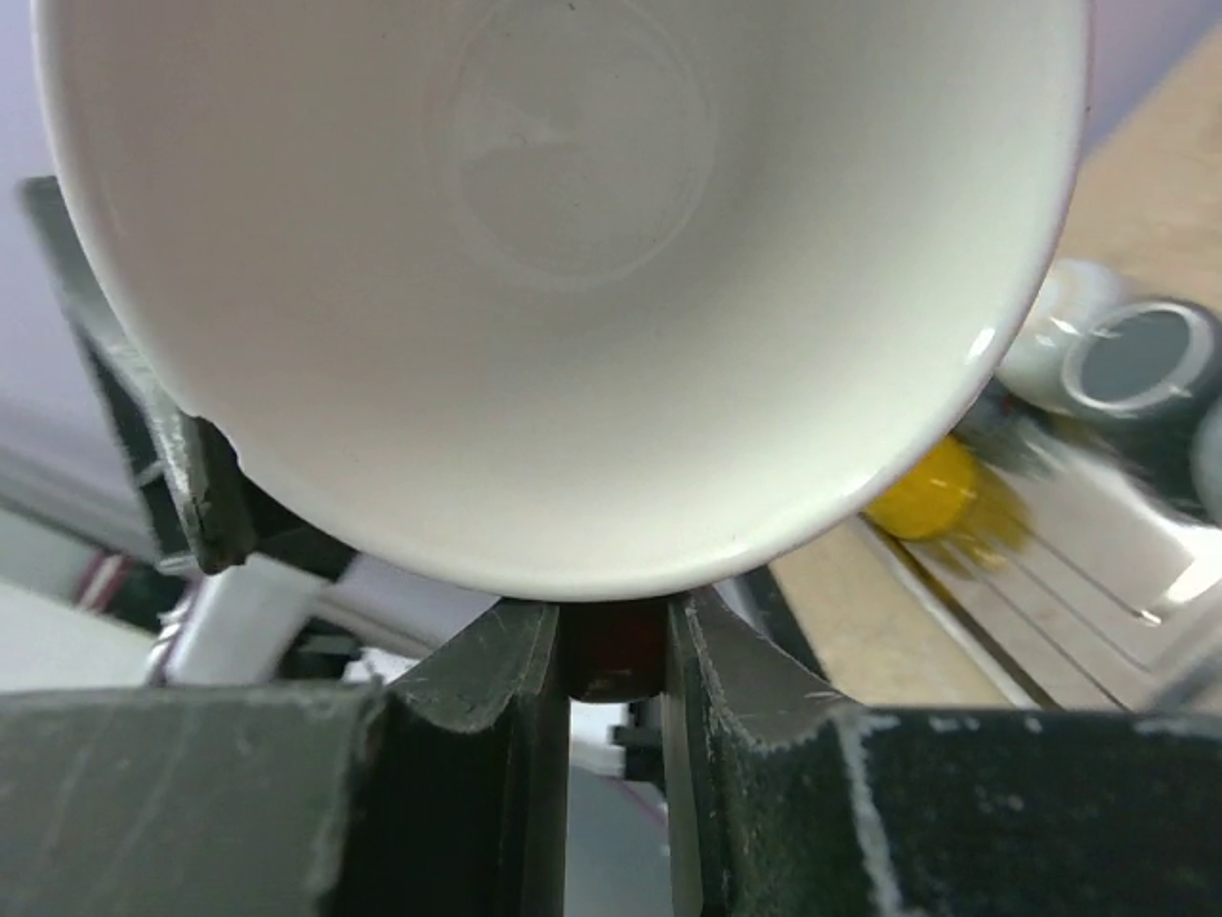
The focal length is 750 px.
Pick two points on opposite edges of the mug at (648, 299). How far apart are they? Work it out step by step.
Real size ≈ 11.0 cm
Endpoints: (109, 299), (1030, 299)
Apparent size = 1030 - 109 = 921 px
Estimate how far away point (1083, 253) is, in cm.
59.4
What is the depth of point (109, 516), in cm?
68.4
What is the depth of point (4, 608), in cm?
241.3
